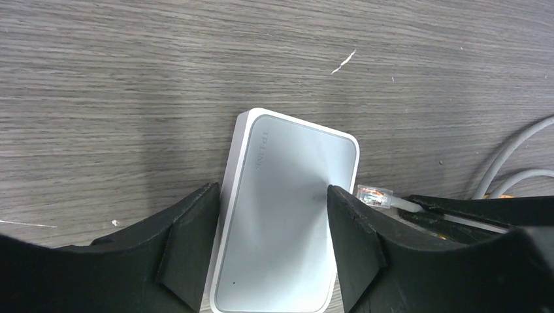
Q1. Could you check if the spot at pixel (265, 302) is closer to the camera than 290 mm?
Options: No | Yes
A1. Yes

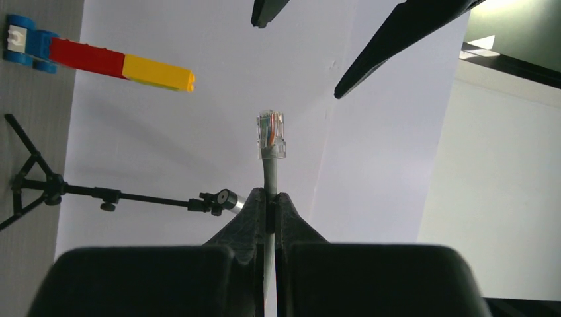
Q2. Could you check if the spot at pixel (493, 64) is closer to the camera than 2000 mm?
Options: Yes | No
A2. Yes

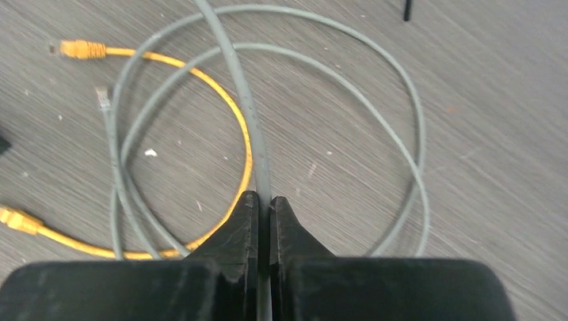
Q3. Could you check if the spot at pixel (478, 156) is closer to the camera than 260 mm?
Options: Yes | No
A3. No

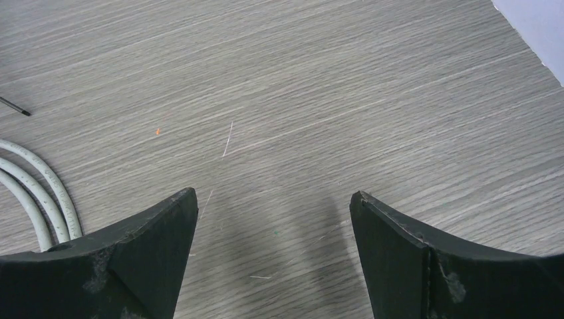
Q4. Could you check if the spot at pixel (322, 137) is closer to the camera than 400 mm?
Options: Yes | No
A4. Yes

